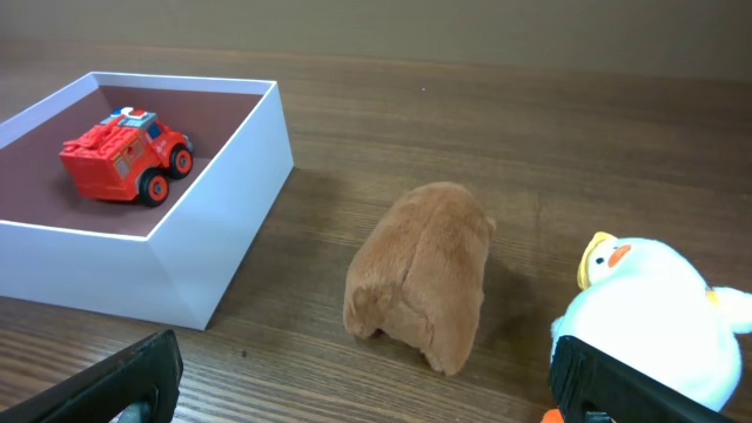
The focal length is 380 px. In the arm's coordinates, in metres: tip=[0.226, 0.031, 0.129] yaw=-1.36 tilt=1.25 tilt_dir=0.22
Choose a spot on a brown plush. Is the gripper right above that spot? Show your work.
Brown plush: pixel (414, 289)
Where the gripper would land: below the image
Error right in the image ~ 0.020 m
Error up in the image ~ 0.070 m
Image right, in the arm's axes = (cos(yaw), sin(yaw)) = (cos(-1.36), sin(-1.36)) = (0.209, -0.978)
Image up, in the arm's axes = (-sin(yaw), cos(yaw)) = (0.978, 0.209)
Move = error right * image right + error up * image up = 0.020 * (0.209, -0.978) + 0.070 * (0.978, 0.209) = (0.073, -0.005) m
New position = tip + move = (0.226, 0.031) + (0.073, -0.005) = (0.299, 0.026) m
Length of the move = sqrt(0.073**2 + (-0.005)**2) = 0.073 m
Lined up (within 0.02 m)? 0.073 >= 0.02, so no
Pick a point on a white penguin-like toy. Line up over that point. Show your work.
White penguin-like toy: pixel (664, 322)
Where the gripper would land: below the image
Error right in the image ~ 0.130 m
Error up in the image ~ 0.046 m
Image right, in the arm's axes = (cos(yaw), sin(yaw)) = (cos(-1.36), sin(-1.36)) = (0.209, -0.978)
Image up, in the arm's axes = (-sin(yaw), cos(yaw)) = (0.978, 0.209)
Move = error right * image right + error up * image up = 0.130 * (0.209, -0.978) + 0.046 * (0.978, 0.209) = (0.072, -0.118) m
New position = tip + move = (0.226, 0.031) + (0.072, -0.118) = (0.298, -0.087) m
Length of the move = sqrt(0.072**2 + (-0.118)**2) = 0.138 m
Lined up before moving (within 0.02 m)? 0.138 >= 0.02, so no
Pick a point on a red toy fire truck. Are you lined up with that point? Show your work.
Red toy fire truck: pixel (132, 152)
Where the gripper would land: below the image
Error right in the image ~ -0.206 m
Error up in the image ~ 0.219 m
Image right, in the arm's axes = (cos(yaw), sin(yaw)) = (cos(-1.36), sin(-1.36)) = (0.209, -0.978)
Image up, in the arm's axes = (-sin(yaw), cos(yaw)) = (0.978, 0.209)
Move = error right * image right + error up * image up = -0.206 * (0.209, -0.978) + 0.219 * (0.978, 0.209) = (0.171, 0.247) m
New position = tip + move = (0.226, 0.031) + (0.171, 0.247) = (0.397, 0.278) m
Length of the move = sqrt(0.171**2 + 0.247**2) = 0.300 m
Lined up (within 0.02 m)? 0.300 >= 0.02, so no
